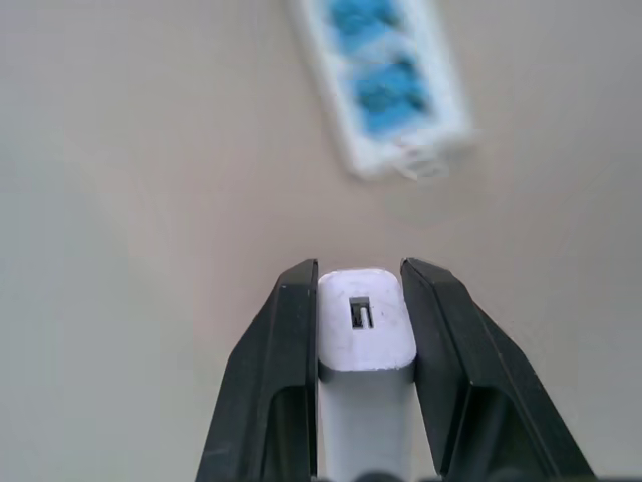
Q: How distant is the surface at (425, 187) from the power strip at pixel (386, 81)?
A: Roughly 2.2 inches.
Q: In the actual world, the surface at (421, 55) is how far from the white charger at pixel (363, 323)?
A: It's about 5.8 inches.
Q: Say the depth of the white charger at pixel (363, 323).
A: The camera is 3.4 inches from the white charger at pixel (363, 323).
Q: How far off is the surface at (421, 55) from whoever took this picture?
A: It's 7.2 inches away.
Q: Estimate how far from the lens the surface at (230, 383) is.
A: The depth is 2.5 inches.
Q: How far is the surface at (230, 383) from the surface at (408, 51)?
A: Approximately 6.8 inches.
